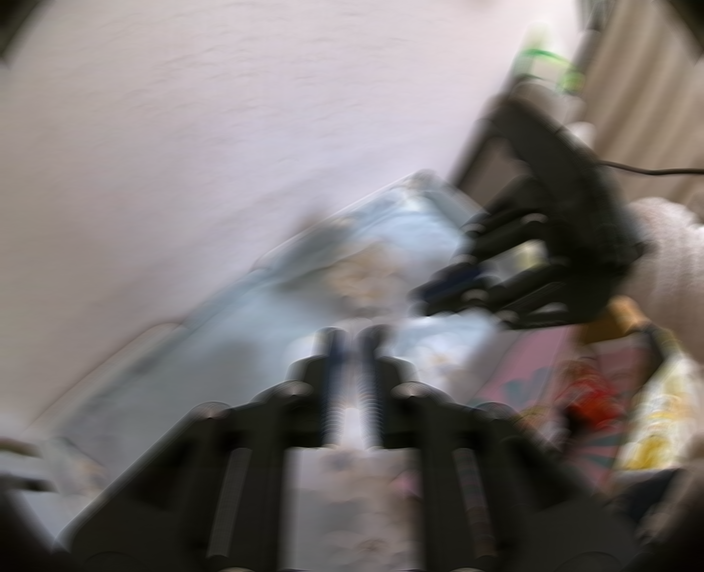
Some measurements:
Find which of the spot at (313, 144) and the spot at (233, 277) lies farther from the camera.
Of the spot at (313, 144) and the spot at (233, 277), the more remote from the camera is the spot at (233, 277).
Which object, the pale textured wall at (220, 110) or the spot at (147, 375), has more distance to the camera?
Of the pale textured wall at (220, 110) and the spot at (147, 375), the more distant from the viewpoint is the spot at (147, 375).
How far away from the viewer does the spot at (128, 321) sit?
From the look of it, the spot at (128, 321) is 6.4 inches from the camera.
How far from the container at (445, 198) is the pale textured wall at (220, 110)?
The segment joining the pale textured wall at (220, 110) and the container at (445, 198) has a length of 12.5 inches.
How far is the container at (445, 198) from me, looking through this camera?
Measured from the camera, the container at (445, 198) is 14.1 inches away.
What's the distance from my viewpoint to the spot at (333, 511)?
The photo places the spot at (333, 511) at a depth of 6.7 inches.
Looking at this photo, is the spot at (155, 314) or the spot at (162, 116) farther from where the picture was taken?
Of the two, the spot at (155, 314) and the spot at (162, 116), the farther is the spot at (155, 314).
